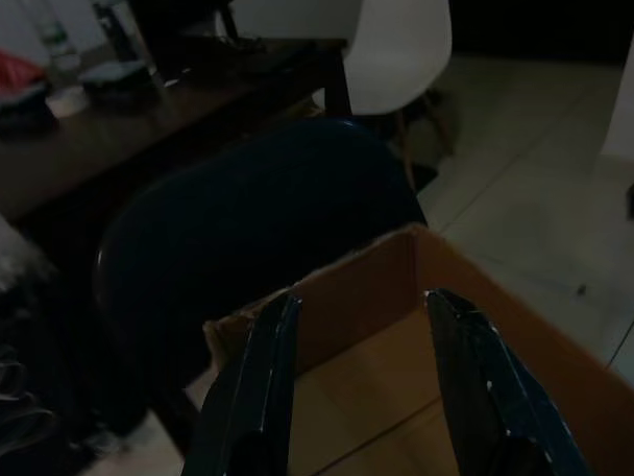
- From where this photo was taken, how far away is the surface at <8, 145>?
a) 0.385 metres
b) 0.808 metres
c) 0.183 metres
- b
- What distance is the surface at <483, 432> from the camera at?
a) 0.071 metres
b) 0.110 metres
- a
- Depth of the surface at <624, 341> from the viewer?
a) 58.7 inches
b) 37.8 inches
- b
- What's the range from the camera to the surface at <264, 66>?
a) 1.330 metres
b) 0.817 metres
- b
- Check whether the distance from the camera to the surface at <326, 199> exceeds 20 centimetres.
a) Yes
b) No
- a
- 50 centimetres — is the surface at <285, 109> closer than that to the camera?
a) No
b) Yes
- a
